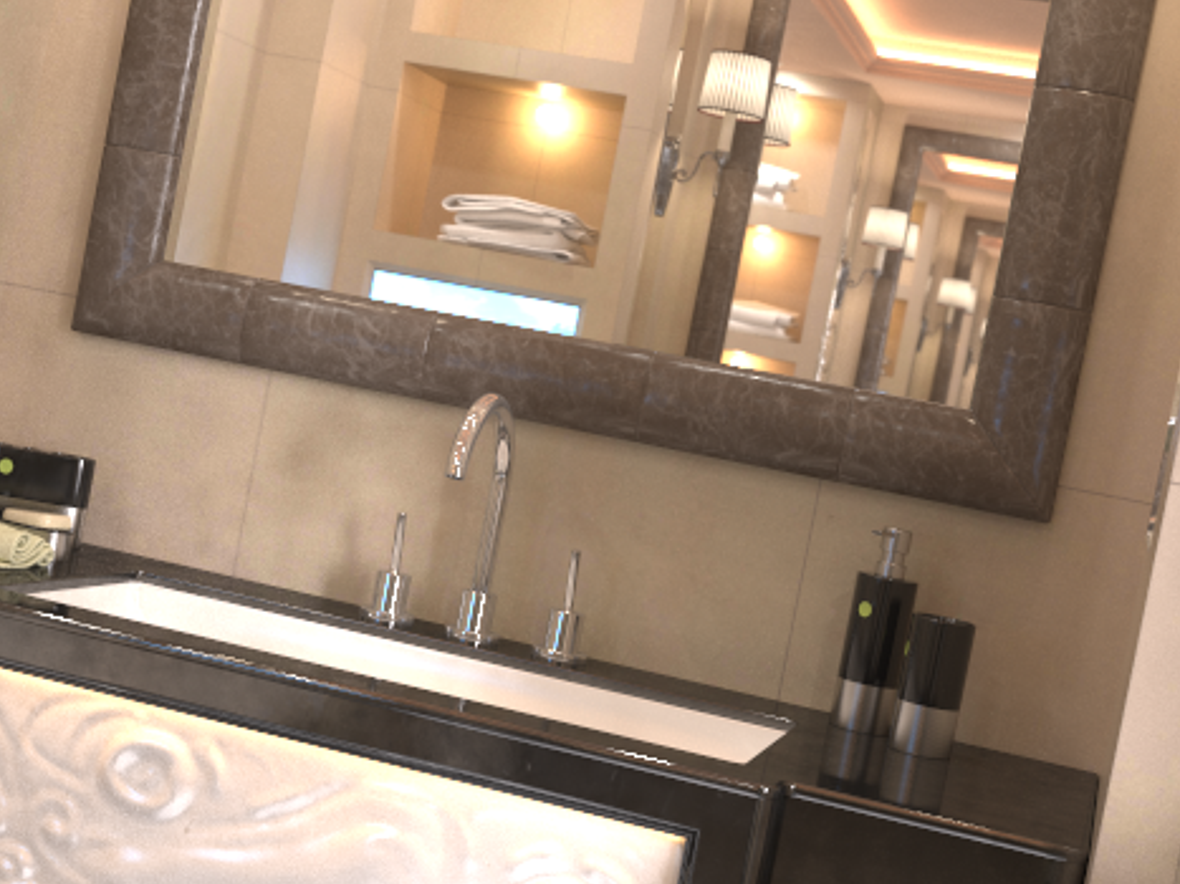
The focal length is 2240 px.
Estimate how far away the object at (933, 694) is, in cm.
220.9
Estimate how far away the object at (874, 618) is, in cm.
229.3
